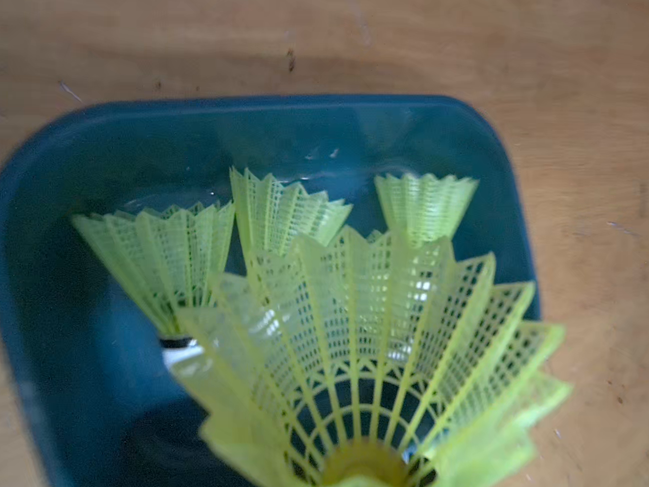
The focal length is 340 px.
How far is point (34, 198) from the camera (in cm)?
11.4
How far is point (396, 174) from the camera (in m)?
0.232
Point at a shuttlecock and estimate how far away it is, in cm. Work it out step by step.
Location: (162, 253)
Endpoints: (152, 210), (165, 339)
Apparent size = √((165 - 152)² + (339 - 210)²) = 130 px
True size ≈ 5.3 cm
Distance from the camera = focal length × true size / apparent size = 340 × 5.3 / 130 = 13.9 cm
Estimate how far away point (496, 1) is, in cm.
30.5
